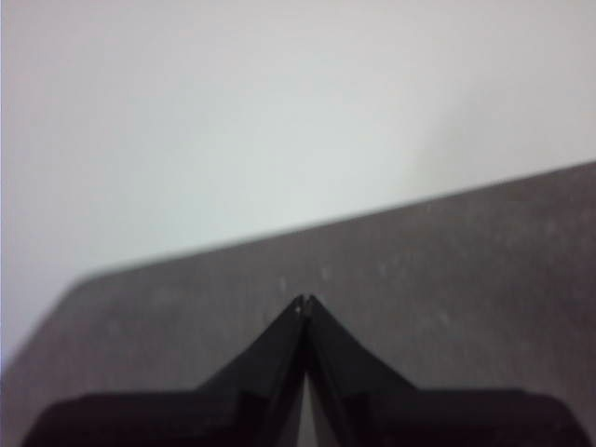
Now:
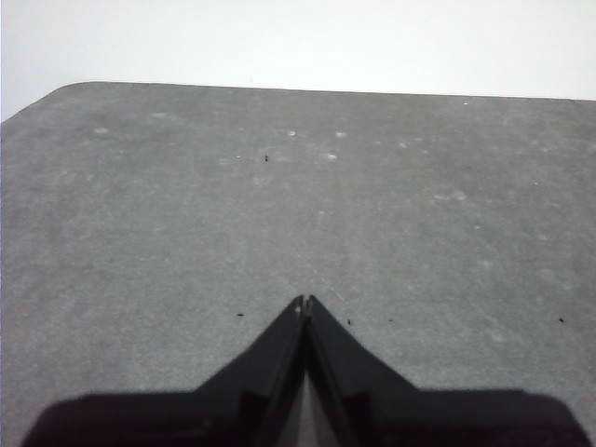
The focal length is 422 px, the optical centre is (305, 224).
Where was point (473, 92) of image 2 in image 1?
[433, 194]
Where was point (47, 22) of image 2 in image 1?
[48, 231]
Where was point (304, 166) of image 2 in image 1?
hidden
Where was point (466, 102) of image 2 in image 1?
[429, 207]
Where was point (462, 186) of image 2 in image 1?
[442, 309]
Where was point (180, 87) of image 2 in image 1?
[175, 255]
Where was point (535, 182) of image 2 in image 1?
[507, 287]
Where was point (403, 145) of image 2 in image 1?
[382, 272]
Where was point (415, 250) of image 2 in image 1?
hidden
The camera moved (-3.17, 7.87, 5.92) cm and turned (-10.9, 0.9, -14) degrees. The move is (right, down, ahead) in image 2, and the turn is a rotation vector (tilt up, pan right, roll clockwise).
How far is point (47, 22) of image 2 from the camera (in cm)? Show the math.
Same point in image 1: (48, 231)
Lens distortion: small
Without the rotation = (48, 231) rotated by (10.9, -0.9, 14) degrees = (47, 84)
Disparity in y = 84 − 22 = 62 px
Pixels from centre = 84 − 224 = -140 px
Depth = (focal length × move down − pixels from centre × move ahead) / disparity = (422 × 7.87 − (-140) × 5.92) / 62 = (3321.14 − (-828.8)) / 62 = 4149.94 / 62 = 66.9 cm
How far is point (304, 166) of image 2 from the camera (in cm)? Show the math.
Same point in image 1: hidden, so can't triangulate
Depth by eye ≈ 47.5 cm
